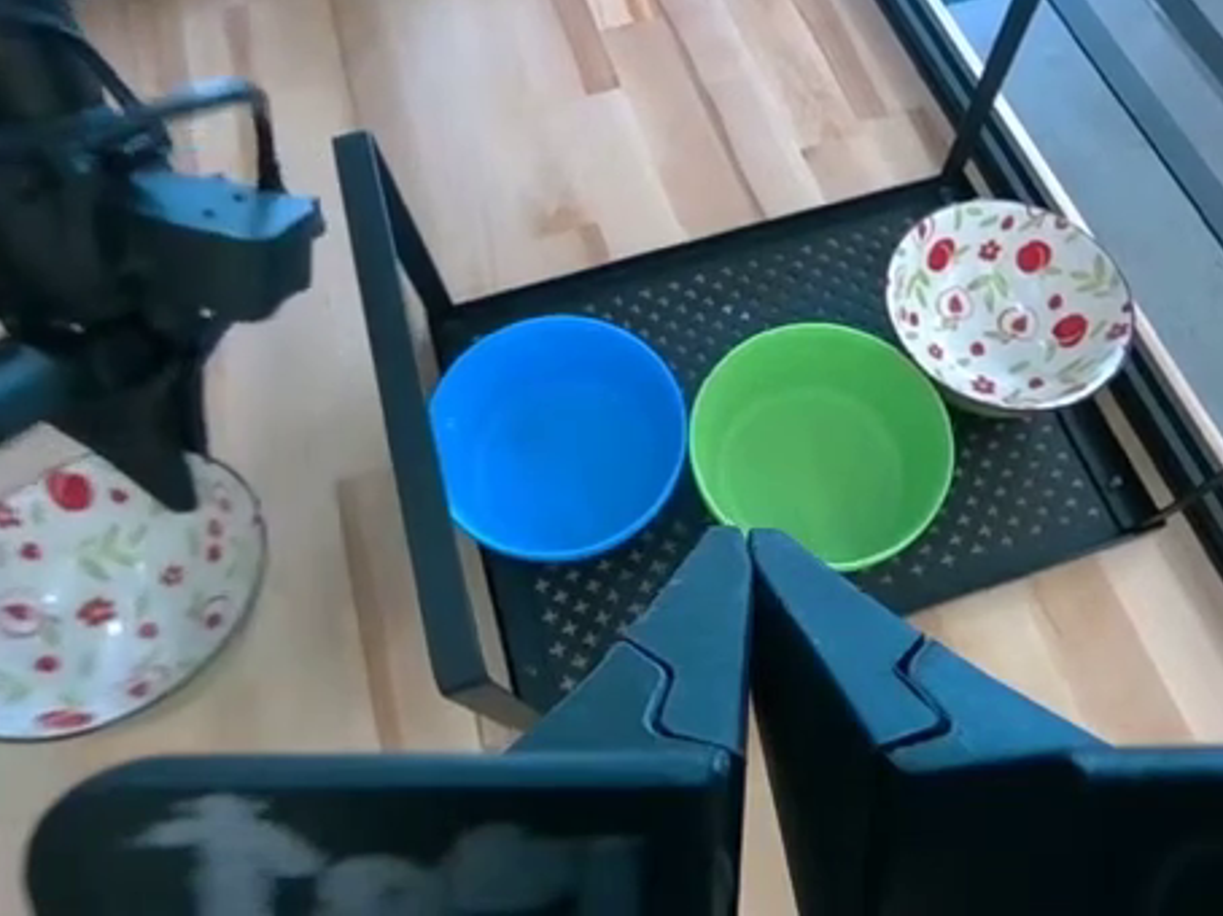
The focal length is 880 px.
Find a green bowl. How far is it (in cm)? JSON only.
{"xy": [820, 416], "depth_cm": 45.1}
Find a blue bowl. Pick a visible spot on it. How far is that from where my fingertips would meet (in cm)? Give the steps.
Where the fingertips would meet: pixel (766, 577), depth ≈ 10.9 cm
Blue bowl: pixel (561, 421), depth ≈ 44.8 cm
Forward = object depth - fingertip depth = 44.8 - 10.9 = 33.9 cm
Right of the fingertips ≈ -7.1 cm
Down from the fingertips ≈ -2.2 cm
Distance = sqrt(forward^2 + right^2 + down^2) = sqrt(33.9^2 + (-7.1)^2 + (-2.2)^2) = 34.7 cm
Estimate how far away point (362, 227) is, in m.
0.327
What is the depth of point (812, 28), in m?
0.581
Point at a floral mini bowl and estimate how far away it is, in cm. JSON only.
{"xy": [82, 604], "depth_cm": 40.8}
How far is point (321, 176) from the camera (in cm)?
53.2
